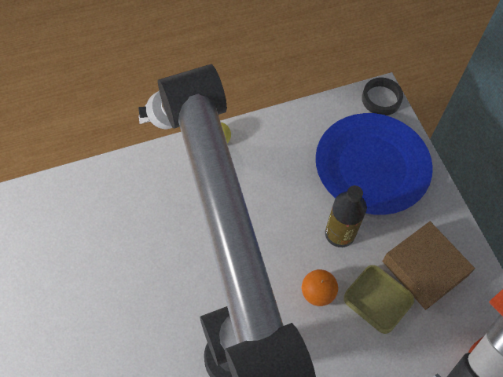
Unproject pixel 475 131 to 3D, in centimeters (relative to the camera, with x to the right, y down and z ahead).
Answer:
(61.0, -15.6, 183.8)

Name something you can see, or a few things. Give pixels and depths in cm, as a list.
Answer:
- bottle (346, 217): 130.9 cm
- tray (379, 298): 137.7 cm

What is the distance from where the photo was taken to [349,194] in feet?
4.180

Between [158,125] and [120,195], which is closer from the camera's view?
[158,125]

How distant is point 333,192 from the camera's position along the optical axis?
4.821 ft

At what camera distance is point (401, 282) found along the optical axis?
1.395 metres

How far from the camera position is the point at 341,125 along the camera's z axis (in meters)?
1.553

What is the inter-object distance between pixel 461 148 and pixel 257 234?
0.800m

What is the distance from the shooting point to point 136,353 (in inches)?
51.66

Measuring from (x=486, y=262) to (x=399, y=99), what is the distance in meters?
0.427

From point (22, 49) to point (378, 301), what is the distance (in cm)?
177.0

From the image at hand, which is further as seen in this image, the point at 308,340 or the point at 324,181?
the point at 324,181

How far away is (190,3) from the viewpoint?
2657 millimetres

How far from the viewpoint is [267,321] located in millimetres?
890

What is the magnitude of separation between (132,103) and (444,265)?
55.86 inches

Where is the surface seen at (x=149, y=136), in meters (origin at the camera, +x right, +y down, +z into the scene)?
(-0.357, -0.184, 2.364)

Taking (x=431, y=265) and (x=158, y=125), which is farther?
(x=431, y=265)

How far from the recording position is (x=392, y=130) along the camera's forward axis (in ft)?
5.108
